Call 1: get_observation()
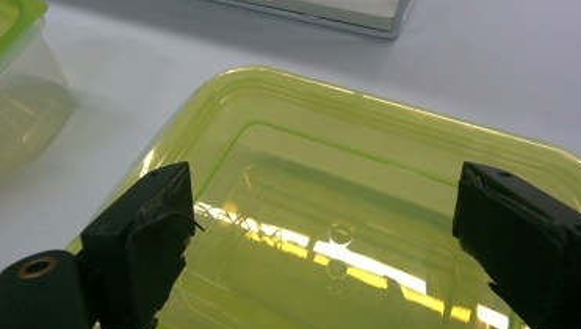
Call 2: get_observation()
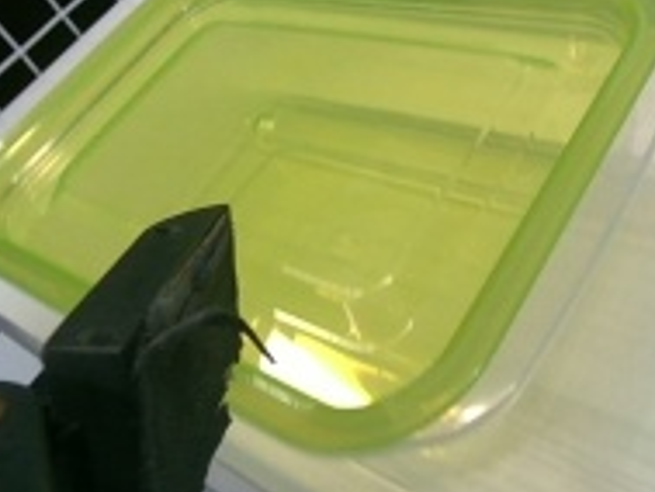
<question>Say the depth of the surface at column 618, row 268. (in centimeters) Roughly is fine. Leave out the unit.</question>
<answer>16</answer>
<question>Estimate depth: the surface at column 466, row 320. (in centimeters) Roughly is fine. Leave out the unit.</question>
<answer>11</answer>
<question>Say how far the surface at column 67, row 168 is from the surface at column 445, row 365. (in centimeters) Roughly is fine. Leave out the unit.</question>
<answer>14</answer>
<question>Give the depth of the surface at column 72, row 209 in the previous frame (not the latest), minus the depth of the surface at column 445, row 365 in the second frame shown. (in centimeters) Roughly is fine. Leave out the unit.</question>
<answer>7</answer>
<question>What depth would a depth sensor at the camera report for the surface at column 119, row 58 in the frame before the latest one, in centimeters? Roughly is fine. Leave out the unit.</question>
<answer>24</answer>
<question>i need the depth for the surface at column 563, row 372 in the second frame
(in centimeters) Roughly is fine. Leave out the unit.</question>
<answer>15</answer>
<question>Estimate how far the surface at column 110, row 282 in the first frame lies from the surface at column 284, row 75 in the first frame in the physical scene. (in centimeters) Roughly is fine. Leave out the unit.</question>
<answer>17</answer>
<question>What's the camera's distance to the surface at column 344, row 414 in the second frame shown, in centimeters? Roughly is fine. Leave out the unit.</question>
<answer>11</answer>
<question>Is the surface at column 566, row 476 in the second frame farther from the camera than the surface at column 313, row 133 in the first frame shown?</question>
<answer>no</answer>
